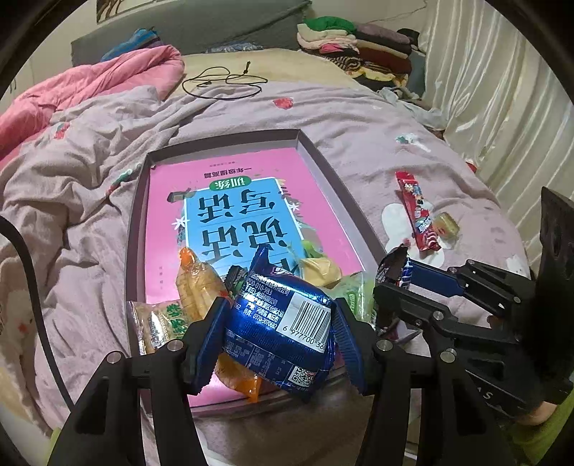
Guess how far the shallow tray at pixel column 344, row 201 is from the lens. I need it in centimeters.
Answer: Approximately 23.6 cm.
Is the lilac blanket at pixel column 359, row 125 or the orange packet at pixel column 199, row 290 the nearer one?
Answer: The orange packet.
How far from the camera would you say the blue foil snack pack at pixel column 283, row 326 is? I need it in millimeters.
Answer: Approximately 101 mm.
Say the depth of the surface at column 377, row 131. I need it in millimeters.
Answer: Approximately 389 mm.
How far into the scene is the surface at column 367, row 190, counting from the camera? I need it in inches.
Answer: Approximately 10.7 in.
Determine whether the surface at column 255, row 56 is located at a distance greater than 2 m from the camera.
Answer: Nope.
